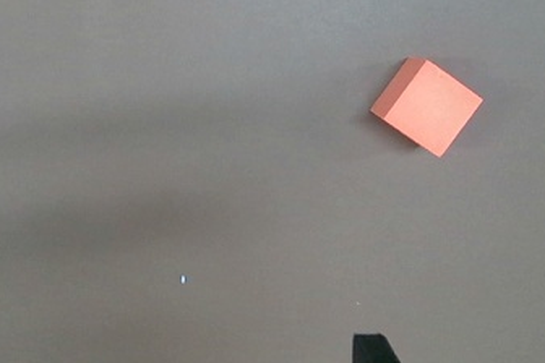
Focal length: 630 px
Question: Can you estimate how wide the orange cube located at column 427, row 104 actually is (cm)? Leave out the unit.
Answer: 7.0

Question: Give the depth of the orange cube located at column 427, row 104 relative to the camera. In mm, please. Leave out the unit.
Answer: 531

